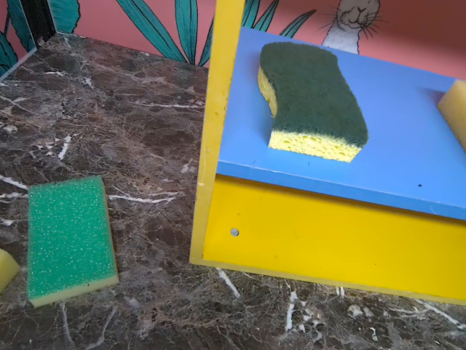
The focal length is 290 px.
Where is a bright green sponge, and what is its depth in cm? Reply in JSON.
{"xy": [73, 266], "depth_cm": 25.8}
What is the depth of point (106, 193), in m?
0.332
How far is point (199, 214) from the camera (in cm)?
23.5
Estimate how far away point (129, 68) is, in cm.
48.4
